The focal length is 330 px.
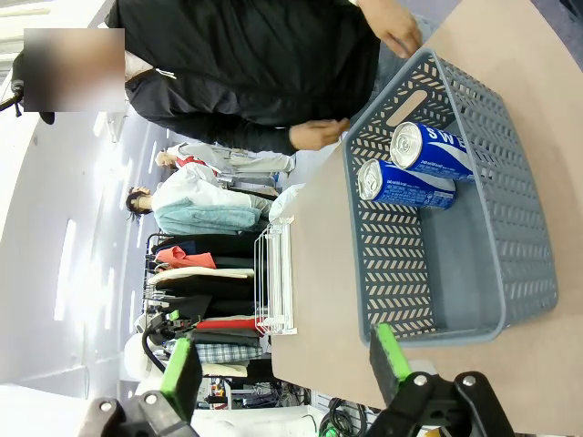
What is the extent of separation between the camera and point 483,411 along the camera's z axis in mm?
74

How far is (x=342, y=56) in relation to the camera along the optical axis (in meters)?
0.67

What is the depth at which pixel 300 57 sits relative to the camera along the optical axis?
653 mm

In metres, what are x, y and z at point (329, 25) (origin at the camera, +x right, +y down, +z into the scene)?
(0.092, -0.442, 0.624)

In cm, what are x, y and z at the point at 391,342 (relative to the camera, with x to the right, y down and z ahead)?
(4.1, 4.5, 12.2)

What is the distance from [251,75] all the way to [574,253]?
66.3 centimetres

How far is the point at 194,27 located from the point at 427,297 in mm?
677

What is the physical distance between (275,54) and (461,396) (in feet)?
2.32

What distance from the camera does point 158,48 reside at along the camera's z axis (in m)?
0.60

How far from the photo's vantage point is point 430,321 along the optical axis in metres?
0.47

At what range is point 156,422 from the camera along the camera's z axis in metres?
0.08

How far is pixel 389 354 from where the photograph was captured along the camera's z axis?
11.5 centimetres

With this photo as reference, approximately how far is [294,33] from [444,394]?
711mm

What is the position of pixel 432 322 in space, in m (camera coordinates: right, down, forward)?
(0.227, 0.147, 0.472)

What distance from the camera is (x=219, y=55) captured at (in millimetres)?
630

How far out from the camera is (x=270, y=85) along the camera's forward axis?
68.0 cm
